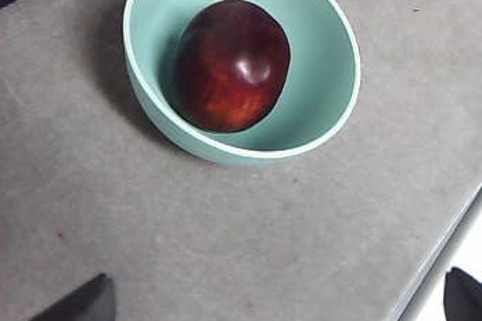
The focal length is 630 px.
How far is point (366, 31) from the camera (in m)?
0.414
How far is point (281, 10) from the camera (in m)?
0.357
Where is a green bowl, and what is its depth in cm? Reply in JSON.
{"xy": [328, 101], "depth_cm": 34.0}
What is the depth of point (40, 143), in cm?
30.3
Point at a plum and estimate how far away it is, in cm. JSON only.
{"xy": [230, 64], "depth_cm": 29.7}
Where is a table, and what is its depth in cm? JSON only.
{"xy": [245, 262], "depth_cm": 31.8}
